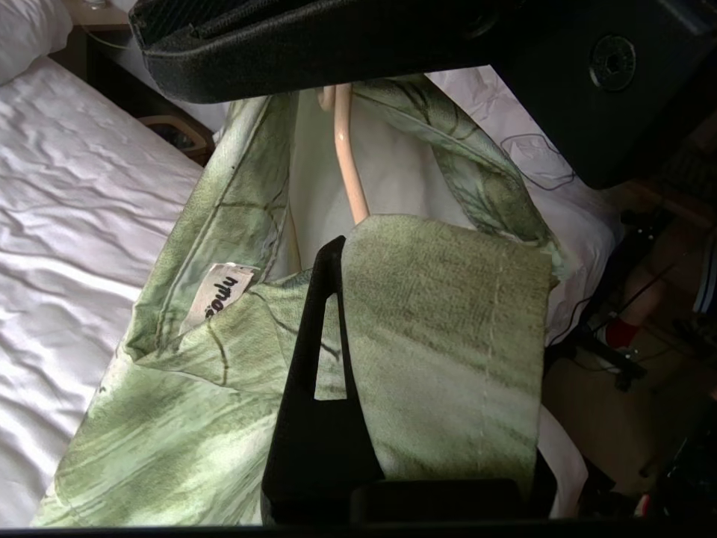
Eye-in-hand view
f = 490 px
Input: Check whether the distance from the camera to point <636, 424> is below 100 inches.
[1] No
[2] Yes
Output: [2]
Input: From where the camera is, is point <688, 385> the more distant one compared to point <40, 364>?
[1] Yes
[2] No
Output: [1]
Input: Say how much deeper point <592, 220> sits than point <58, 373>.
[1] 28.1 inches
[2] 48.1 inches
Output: [1]
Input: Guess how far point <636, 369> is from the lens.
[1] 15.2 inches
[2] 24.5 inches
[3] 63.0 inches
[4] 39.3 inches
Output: [3]
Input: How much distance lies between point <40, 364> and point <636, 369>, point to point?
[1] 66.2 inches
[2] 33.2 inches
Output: [1]
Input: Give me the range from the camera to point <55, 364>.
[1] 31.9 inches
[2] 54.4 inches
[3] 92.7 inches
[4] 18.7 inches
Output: [4]
